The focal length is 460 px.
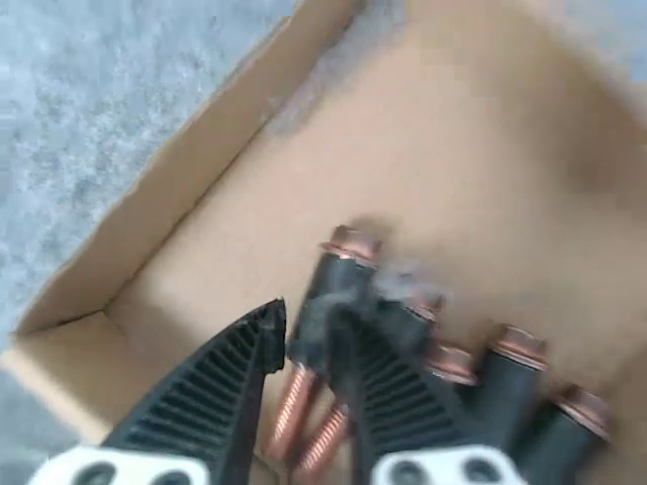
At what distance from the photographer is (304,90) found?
20.2 cm

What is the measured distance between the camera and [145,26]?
20.3 cm

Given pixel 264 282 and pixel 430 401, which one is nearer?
pixel 430 401

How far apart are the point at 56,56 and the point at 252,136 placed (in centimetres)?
9.4

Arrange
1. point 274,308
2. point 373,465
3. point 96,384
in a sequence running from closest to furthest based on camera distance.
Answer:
point 373,465 < point 274,308 < point 96,384

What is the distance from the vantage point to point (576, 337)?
0.647 ft

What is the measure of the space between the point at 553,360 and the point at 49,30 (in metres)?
0.263

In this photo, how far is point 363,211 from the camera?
0.658ft

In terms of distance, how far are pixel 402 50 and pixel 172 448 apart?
0.181 metres

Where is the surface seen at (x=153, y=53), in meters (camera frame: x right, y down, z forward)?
(-0.073, -0.082, 0.202)

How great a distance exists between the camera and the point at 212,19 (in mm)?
202

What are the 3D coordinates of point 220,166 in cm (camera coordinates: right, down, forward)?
(-4.2, -3.2, 19.7)

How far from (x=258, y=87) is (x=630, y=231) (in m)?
0.168

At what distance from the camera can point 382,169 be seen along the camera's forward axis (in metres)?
0.201

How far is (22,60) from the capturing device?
0.661 ft

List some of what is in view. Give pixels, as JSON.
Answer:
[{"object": "sleeved bolt", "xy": [339, 274]}]

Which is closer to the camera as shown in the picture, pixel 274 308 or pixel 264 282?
pixel 274 308

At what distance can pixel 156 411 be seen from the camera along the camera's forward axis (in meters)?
0.086
